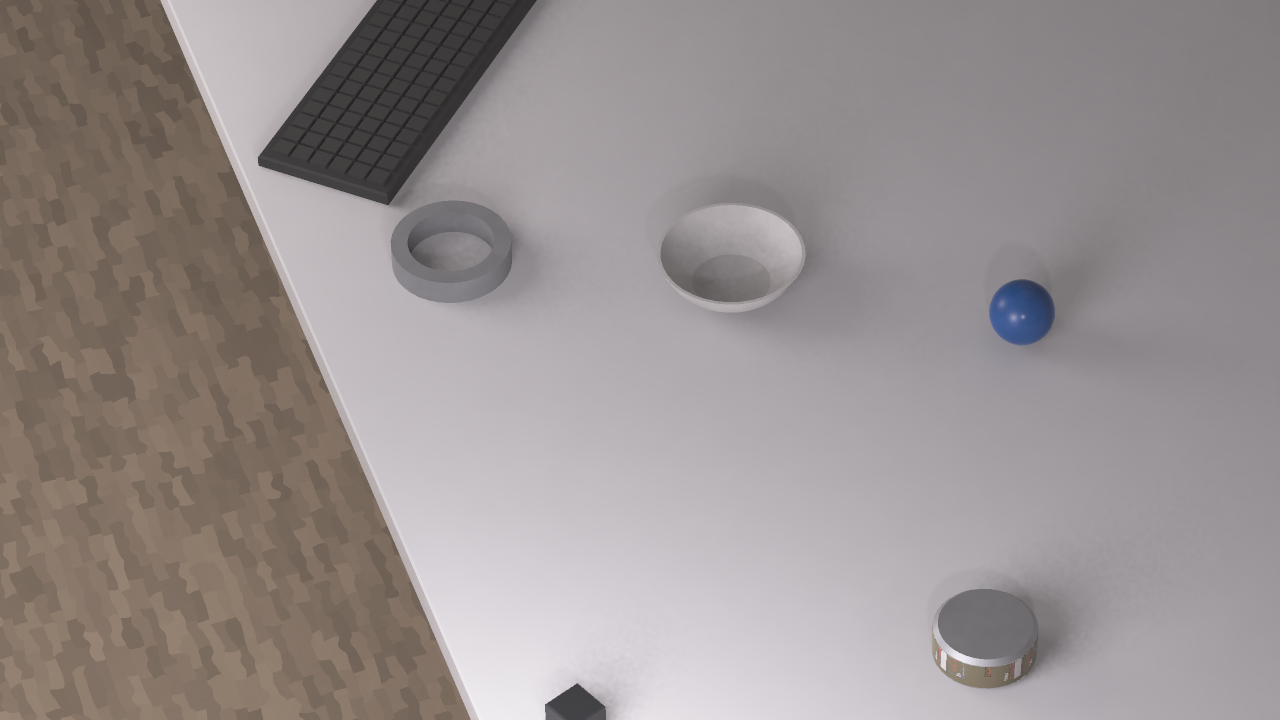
[request] The ball near (1022, 312) or pixel (310, 363), which one's closer?
[reply] The ball near (1022, 312).
[request] What distance separates the bowl near (731, 256) from the camera?
[reply] 444 cm.
[request] Looking at this photo, what's the depth of the can near (984, 638)?
[reply] 407 cm.
[request] What is the distance between the camera and pixel (942, 420)?
[reply] 429 cm.
